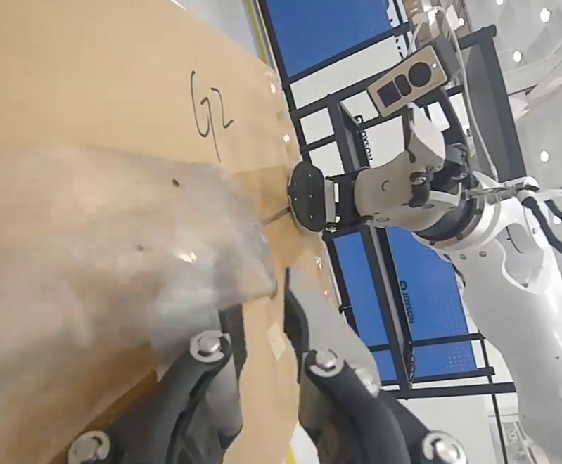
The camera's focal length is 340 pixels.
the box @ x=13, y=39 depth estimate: 9 cm
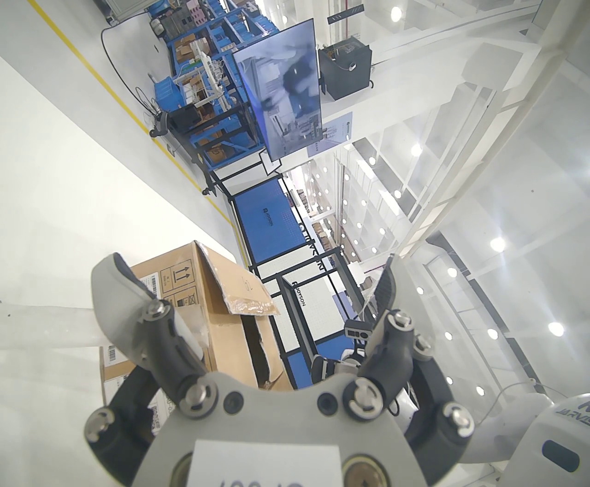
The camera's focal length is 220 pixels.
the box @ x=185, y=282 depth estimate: 27 cm
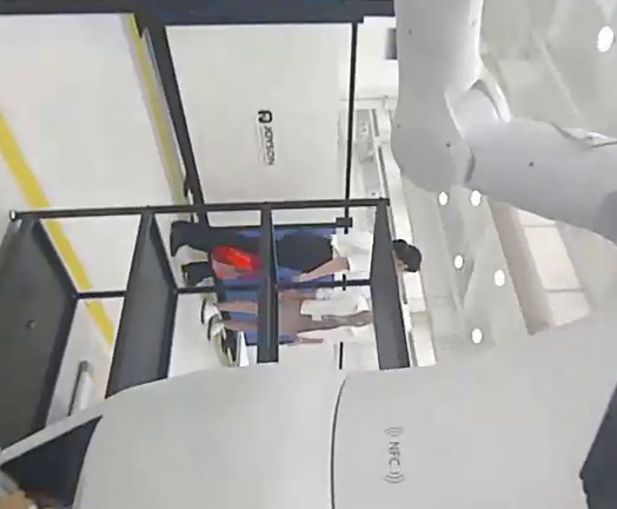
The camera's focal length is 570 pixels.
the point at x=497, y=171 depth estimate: 56 cm
